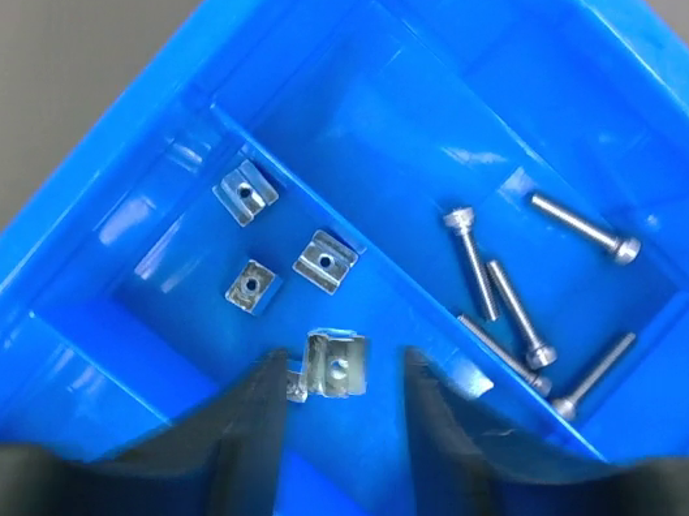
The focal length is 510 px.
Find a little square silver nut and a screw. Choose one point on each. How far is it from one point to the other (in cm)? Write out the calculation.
Little square silver nut: at (253, 280), depth ≈ 20.6 cm
Screw: at (624, 248), depth ≈ 20.3 cm
Gap across the image ≈ 15.0 cm
Depth gap = 20.6 - 20.3 = 0.3 cm
Straight-line distance = √(gap across the image² + depth gap²) = √(15.0² + 0.3²) = 15.0 cm
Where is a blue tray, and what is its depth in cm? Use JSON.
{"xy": [399, 103], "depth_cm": 20.7}
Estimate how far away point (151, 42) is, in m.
0.205
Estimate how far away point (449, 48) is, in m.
0.197
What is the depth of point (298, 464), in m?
0.208
